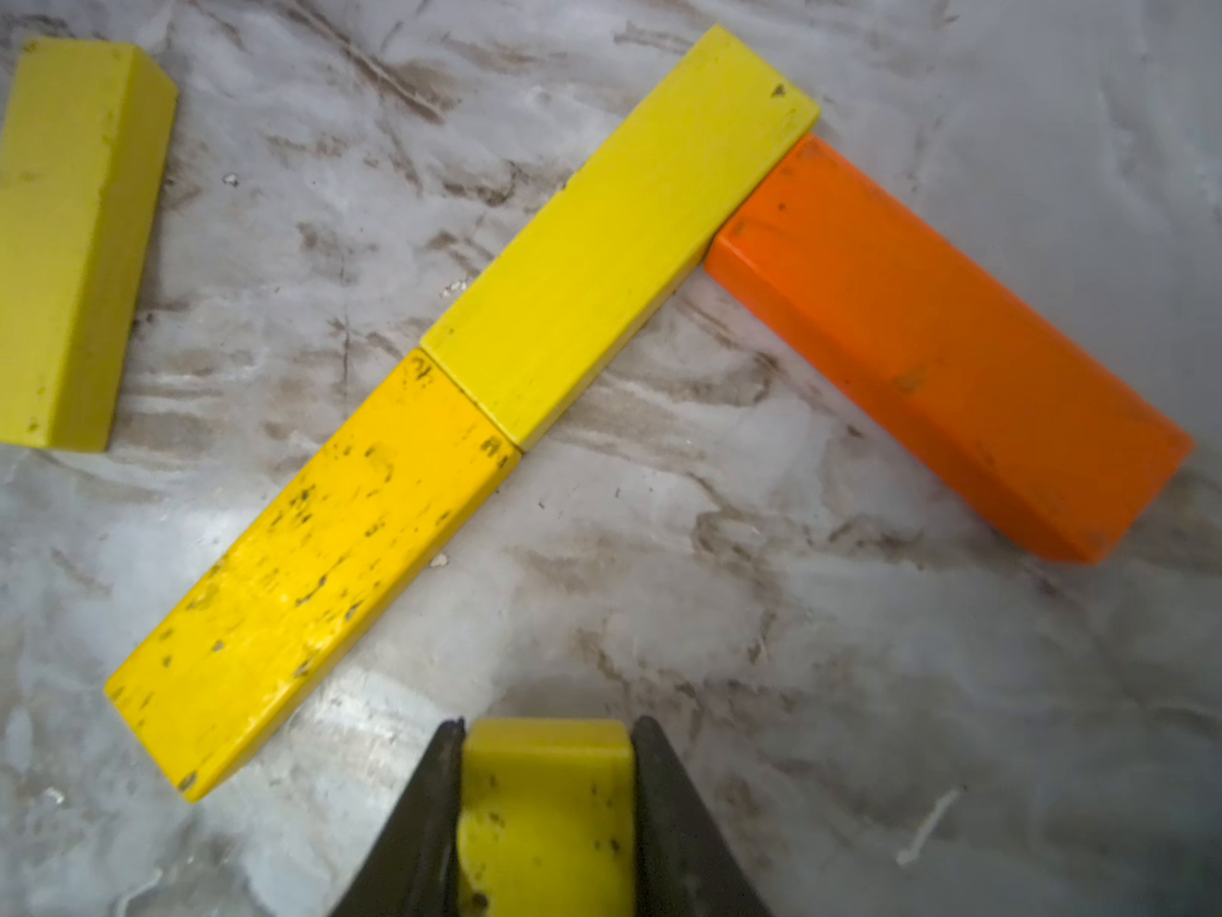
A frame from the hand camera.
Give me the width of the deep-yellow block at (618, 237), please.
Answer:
30 millimetres
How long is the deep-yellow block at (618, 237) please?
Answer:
88 millimetres
